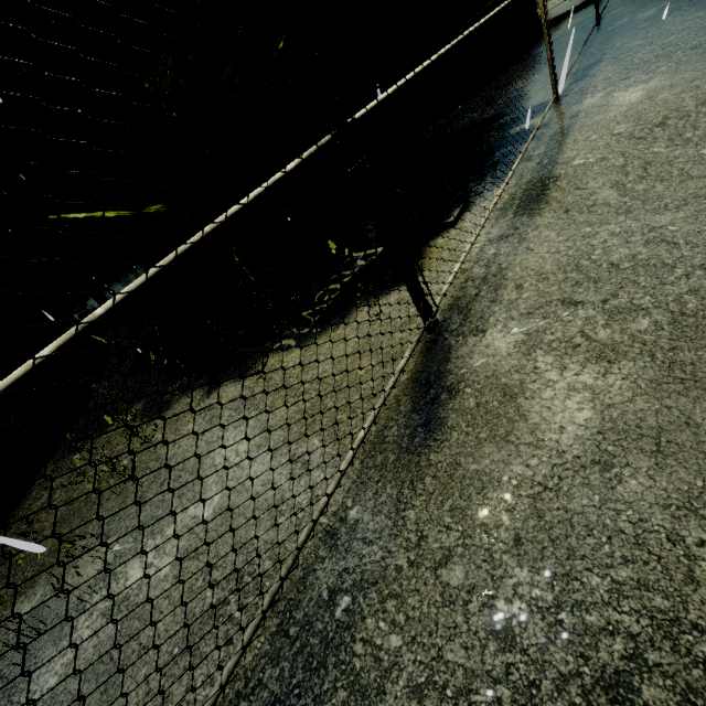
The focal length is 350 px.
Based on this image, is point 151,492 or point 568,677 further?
point 151,492

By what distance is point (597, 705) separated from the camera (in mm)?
1083

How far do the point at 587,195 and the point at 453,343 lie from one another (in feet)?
7.35

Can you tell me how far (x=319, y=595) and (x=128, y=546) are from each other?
1793mm

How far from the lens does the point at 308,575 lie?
5.82 feet

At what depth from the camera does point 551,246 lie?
2.88m

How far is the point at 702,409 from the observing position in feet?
5.06

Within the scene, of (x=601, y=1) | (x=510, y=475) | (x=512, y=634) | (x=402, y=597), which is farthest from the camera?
(x=601, y=1)

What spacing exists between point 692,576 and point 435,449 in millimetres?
1054

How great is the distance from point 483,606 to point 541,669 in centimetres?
24

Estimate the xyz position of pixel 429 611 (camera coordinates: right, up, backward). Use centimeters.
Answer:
(31, -105, -143)

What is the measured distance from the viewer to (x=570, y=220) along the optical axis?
3.13m

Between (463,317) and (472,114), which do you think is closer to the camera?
(463,317)

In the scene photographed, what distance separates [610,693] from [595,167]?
4154mm

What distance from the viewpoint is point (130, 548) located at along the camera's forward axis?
2.58 metres

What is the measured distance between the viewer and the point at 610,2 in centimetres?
938

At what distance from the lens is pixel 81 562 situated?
9.04 ft

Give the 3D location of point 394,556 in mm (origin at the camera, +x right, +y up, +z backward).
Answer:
(192, -947, -1643)

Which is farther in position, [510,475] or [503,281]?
[503,281]

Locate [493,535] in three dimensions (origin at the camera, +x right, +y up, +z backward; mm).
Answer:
(606, -786, -1521)

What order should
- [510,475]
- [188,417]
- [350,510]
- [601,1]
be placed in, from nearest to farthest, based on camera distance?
[510,475]
[350,510]
[188,417]
[601,1]

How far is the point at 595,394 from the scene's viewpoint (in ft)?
5.80

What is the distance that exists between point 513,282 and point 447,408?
1261mm
